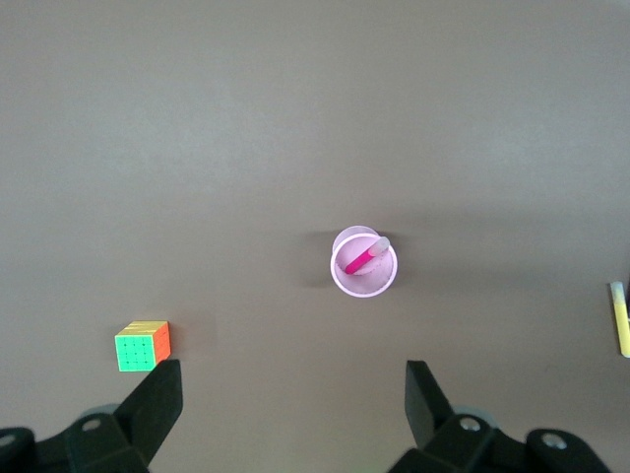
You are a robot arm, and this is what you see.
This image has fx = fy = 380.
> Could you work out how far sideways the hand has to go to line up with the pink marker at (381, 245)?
Centering the tool tip on the pink marker at (381, 245) calls for a sideways translation of 9.4 centimetres right.
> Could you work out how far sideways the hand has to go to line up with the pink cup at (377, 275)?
Centering the tool tip on the pink cup at (377, 275) calls for a sideways translation of 10.0 centimetres right.
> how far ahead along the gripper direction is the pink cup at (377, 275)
Projected onto the approach axis, the distance from the fingertips to the pink cup at (377, 275) comes to 41.5 centimetres.
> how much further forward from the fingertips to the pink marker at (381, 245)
The axial distance from the jaws to the pink marker at (381, 245) is 34.6 centimetres.
